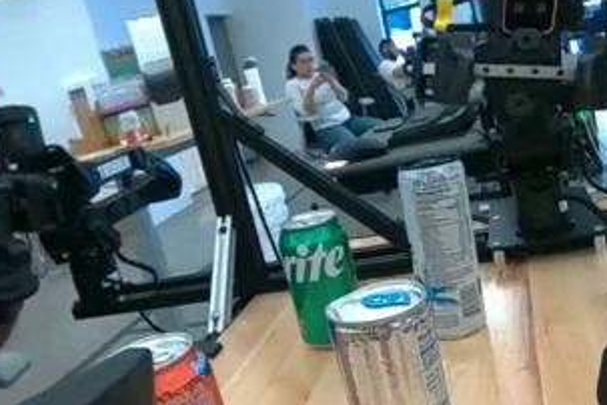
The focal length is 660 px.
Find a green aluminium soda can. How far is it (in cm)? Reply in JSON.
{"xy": [317, 263], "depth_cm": 59.5}
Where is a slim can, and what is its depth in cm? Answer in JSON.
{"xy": [379, 317], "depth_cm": 31.5}
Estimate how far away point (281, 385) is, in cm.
57.5
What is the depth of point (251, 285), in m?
0.83
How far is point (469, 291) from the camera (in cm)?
57.2
